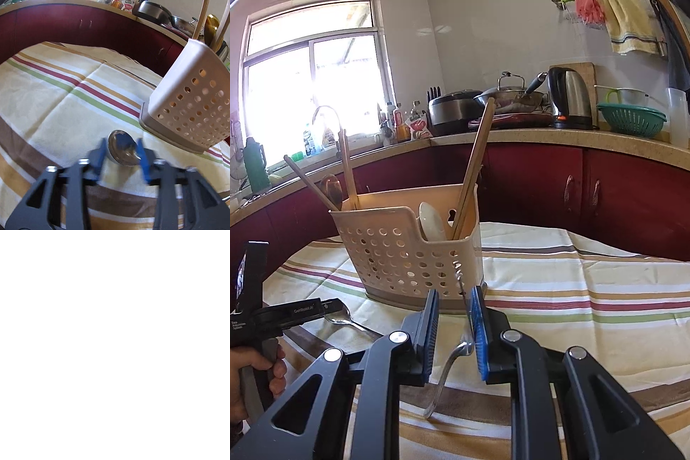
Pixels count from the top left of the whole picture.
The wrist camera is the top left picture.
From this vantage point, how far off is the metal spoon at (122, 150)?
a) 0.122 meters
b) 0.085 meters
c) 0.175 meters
a) 0.122 meters
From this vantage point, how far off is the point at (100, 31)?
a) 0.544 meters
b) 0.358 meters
a) 0.544 meters
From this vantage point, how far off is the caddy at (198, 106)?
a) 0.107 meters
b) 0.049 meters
a) 0.107 meters
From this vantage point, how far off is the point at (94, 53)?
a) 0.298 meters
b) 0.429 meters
a) 0.298 meters
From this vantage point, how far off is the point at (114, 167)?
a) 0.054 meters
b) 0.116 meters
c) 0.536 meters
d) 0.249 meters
b) 0.116 meters
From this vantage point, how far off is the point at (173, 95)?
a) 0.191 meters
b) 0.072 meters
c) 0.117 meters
c) 0.117 meters
